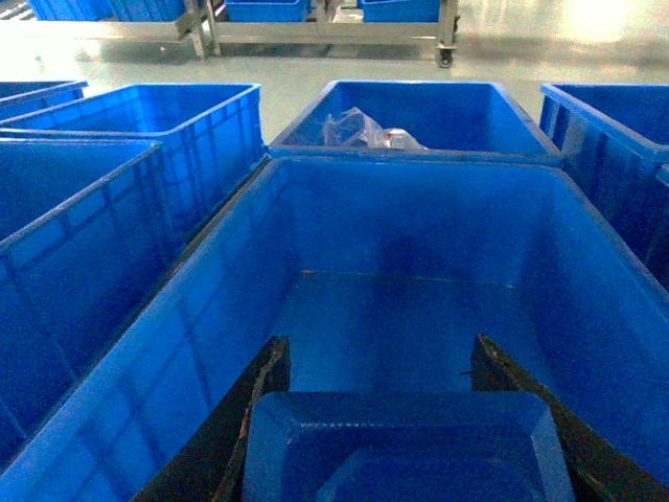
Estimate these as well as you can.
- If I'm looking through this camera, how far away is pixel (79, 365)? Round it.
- approx. 16 inches
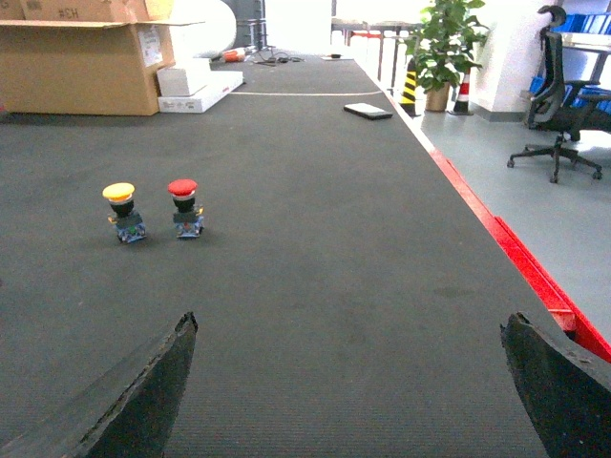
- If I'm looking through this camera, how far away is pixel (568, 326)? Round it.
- approx. 17 inches
